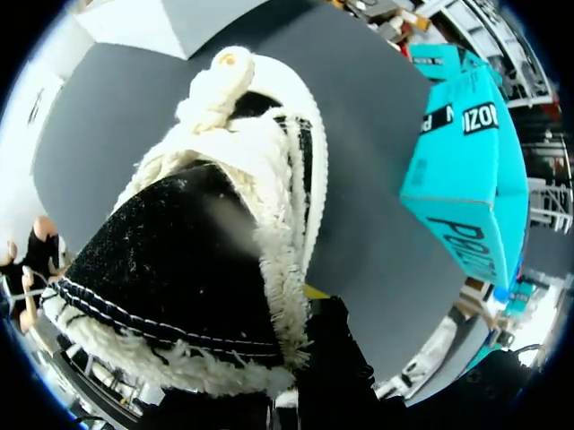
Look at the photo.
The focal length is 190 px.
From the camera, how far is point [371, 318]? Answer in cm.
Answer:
~27.5 centimetres.
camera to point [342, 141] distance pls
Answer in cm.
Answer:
~23.0 centimetres.
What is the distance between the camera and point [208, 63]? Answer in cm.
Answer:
~18.8 centimetres.
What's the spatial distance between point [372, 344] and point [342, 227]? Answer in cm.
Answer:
~26.9 centimetres.
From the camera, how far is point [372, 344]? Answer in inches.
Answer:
~11.4 inches.
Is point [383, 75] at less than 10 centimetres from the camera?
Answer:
No.
